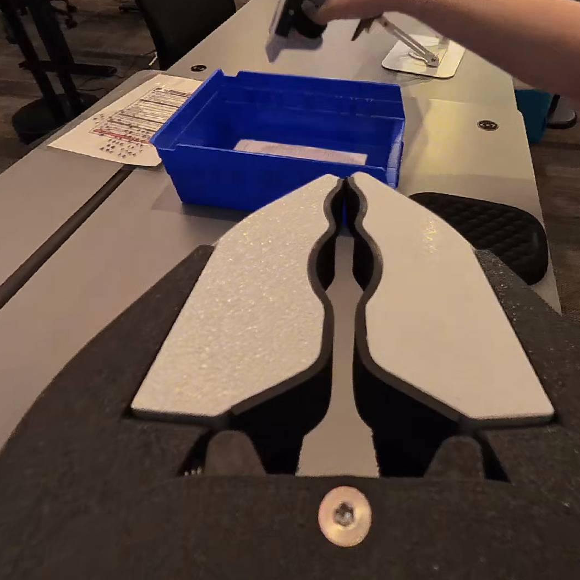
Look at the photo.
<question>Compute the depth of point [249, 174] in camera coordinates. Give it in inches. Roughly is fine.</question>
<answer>~21 inches</answer>
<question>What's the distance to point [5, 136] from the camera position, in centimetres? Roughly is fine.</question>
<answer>~212 centimetres</answer>
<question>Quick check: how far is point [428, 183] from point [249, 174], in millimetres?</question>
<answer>~255 millimetres</answer>
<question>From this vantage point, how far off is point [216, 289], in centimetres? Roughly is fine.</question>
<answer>~9 centimetres</answer>
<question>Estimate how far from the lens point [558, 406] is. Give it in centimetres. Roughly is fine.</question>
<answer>~7 centimetres</answer>
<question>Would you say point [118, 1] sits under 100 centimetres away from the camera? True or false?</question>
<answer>False</answer>
